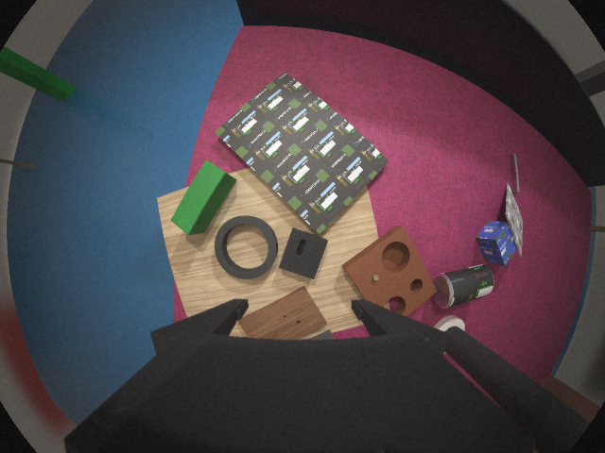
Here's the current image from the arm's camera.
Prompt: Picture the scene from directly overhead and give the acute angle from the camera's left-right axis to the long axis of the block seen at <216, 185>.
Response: 56 deg.

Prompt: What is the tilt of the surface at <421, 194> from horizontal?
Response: 0 deg.

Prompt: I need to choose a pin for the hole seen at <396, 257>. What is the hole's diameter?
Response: 5.1cm.

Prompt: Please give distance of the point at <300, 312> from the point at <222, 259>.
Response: 15.5cm.

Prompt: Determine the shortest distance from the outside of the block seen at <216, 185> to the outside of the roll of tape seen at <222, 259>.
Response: 2.7cm.

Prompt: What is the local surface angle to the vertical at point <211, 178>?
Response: 90 deg.

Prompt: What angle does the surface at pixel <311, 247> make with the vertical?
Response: 90 deg.

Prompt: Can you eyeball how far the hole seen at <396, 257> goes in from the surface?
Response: 2.6cm.

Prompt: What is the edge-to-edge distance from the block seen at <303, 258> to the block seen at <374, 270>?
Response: 4.0cm.

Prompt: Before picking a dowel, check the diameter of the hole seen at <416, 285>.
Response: 2.5cm.

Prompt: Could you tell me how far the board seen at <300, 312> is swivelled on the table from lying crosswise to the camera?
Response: 30 deg.

